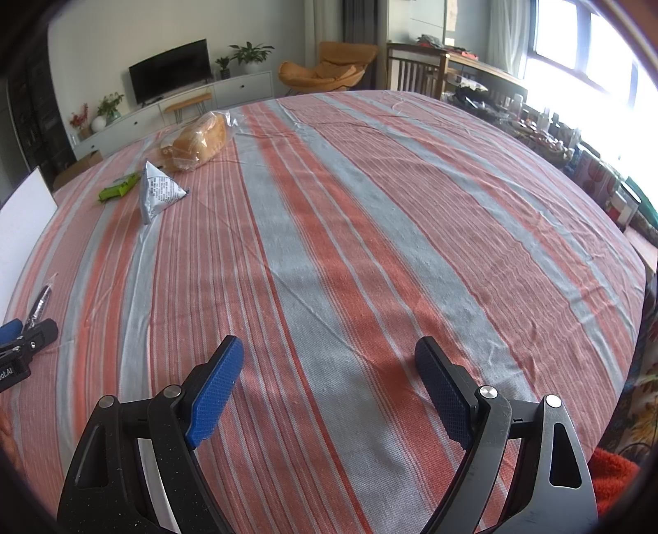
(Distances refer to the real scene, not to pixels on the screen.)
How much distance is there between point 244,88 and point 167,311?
107.51 inches

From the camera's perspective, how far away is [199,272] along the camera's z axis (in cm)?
15.3

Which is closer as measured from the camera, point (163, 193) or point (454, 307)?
point (454, 307)

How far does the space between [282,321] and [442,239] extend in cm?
12.3

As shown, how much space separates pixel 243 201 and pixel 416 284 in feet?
0.495

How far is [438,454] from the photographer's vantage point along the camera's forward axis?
84 millimetres

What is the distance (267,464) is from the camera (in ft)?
0.277

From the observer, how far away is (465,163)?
0.251m

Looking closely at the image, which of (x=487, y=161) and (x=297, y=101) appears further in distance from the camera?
(x=297, y=101)

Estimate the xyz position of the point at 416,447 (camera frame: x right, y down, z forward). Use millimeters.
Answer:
(40, 77, 87)

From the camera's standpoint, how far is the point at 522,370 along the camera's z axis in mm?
103

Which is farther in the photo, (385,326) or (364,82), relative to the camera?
(364,82)

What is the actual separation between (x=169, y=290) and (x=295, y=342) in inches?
3.67

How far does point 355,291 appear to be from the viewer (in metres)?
0.142

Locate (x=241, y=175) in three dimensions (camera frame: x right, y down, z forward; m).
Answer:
(-0.083, -0.097, 0.232)

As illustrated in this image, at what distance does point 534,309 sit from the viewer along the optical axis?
4.98 inches

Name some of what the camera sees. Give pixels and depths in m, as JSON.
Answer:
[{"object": "loaf", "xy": [200, 142], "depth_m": 0.223}, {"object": "pouch", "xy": [158, 193], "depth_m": 0.185}, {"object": "green packet", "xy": [119, 187], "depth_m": 0.224}]

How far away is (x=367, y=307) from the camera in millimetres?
135
